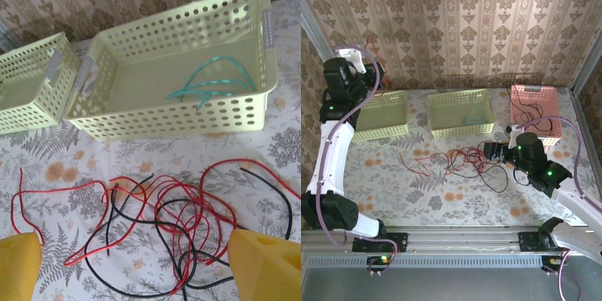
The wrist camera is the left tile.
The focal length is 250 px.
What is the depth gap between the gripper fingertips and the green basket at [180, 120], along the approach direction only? Roughly 248 millimeters
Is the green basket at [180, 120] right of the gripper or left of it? Right
